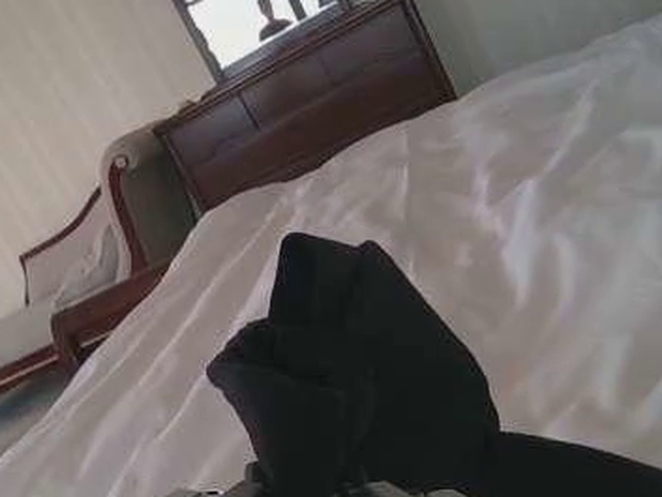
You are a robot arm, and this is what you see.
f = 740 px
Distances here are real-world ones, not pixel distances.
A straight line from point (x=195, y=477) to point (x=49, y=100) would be 134.3 inches long.
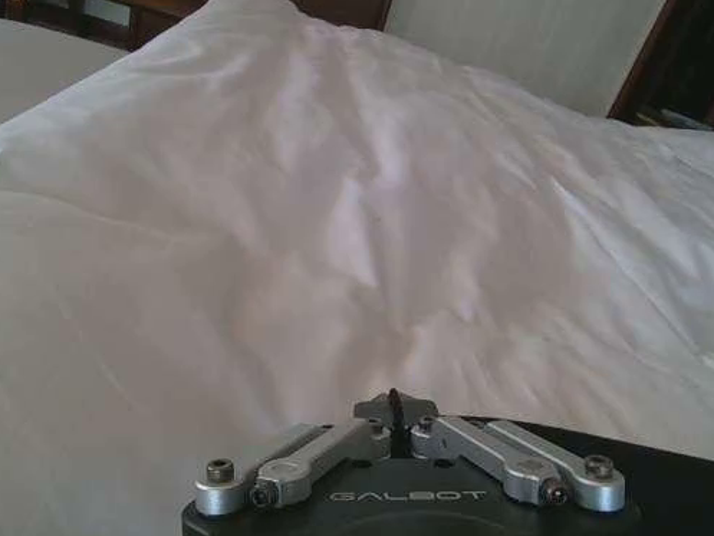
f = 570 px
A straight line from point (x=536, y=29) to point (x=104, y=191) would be 134.5 inches long.
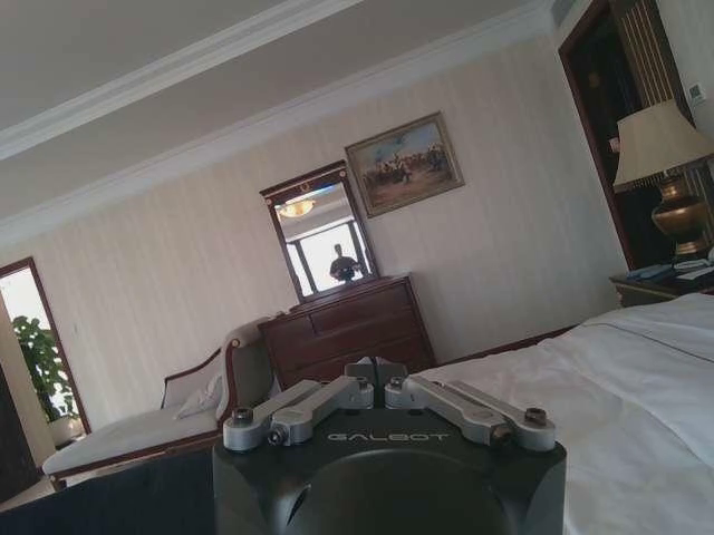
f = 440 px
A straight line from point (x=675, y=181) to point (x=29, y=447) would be 220.3 inches long.
